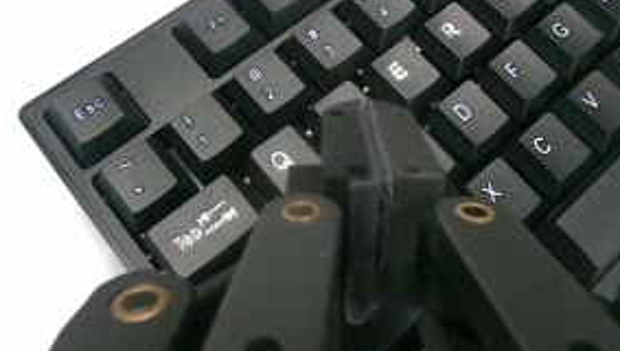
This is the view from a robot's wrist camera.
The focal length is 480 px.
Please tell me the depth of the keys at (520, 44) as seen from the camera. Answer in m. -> About 0.122 m.
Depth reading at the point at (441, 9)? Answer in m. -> That's 0.130 m.
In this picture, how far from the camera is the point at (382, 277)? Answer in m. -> 0.089 m.
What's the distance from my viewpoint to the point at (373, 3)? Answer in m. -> It's 0.125 m away.
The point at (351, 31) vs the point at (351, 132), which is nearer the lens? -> The nearer one is the point at (351, 132).
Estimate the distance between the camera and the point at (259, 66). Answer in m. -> It's about 0.118 m away.
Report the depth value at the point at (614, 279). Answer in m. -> 0.107 m.
